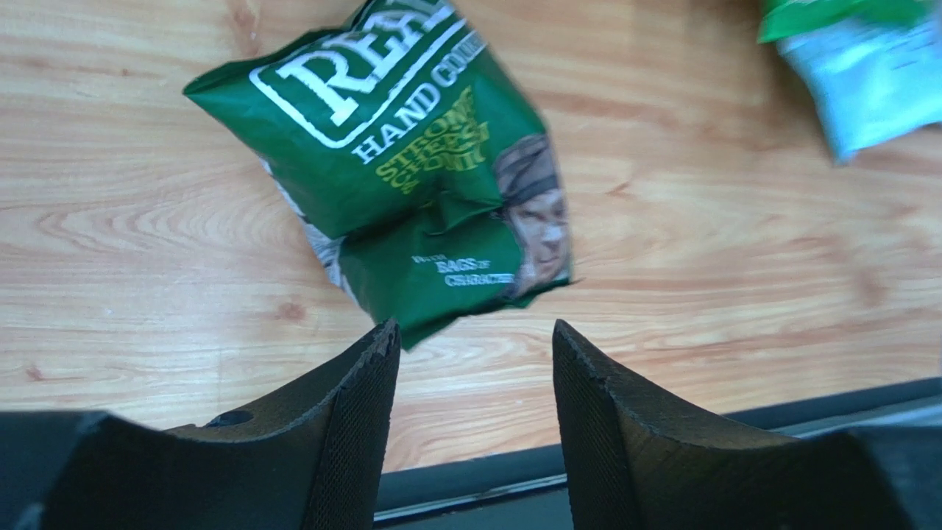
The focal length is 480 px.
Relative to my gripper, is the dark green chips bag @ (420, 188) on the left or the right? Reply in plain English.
The side of the gripper that the dark green chips bag @ (420, 188) is on is the left.
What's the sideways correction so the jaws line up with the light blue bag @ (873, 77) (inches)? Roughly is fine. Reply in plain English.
Taken left-right from the claw, the light blue bag @ (873, 77) is located 12 in to the right.
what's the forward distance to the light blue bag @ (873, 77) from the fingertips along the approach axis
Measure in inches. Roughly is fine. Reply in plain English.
Only counting the approach direction, the light blue bag @ (873, 77) is forward of the fingertip plane by 11 in.
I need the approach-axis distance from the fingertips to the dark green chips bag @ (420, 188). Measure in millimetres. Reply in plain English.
The approach-axis offset between the TCP and the dark green chips bag @ (420, 188) is 117 mm.
